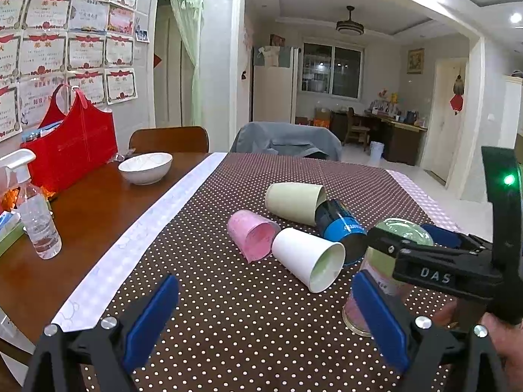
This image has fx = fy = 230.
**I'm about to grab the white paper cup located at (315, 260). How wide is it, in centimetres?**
Around 6.0cm.

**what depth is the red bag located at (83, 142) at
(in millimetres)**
Around 628mm.

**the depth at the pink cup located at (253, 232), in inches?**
Around 13.4in.

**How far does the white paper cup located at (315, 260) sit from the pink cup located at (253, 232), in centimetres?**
Around 11.0cm.

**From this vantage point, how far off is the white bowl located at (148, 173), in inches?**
Around 22.2in.

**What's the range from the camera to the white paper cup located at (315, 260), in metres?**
Around 0.267m.

